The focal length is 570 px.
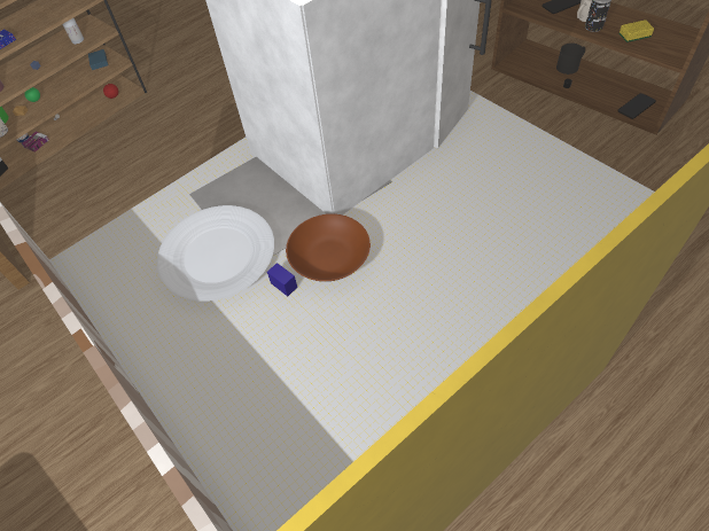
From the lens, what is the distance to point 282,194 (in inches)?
51.65

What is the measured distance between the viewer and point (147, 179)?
240.9 centimetres

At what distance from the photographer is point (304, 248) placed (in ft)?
3.957

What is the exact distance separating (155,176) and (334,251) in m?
1.507

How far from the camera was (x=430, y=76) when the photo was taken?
3.891ft

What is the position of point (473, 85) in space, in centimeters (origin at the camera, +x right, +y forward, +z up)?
(52.6, 259.7, 80.4)

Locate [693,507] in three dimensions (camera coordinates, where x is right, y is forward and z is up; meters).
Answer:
(0.875, 1.537, -0.627)

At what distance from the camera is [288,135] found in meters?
1.172

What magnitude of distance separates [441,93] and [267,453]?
0.807 m

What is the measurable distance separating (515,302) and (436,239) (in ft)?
0.686

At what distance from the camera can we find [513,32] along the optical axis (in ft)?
8.530

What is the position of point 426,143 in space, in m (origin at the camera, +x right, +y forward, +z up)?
(0.163, 1.329, 0.279)

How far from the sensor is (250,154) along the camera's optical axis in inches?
55.17

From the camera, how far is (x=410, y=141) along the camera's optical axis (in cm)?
127.7

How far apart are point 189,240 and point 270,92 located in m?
0.369

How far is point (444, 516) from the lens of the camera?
4.496 feet

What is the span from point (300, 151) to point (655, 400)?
127.7 centimetres
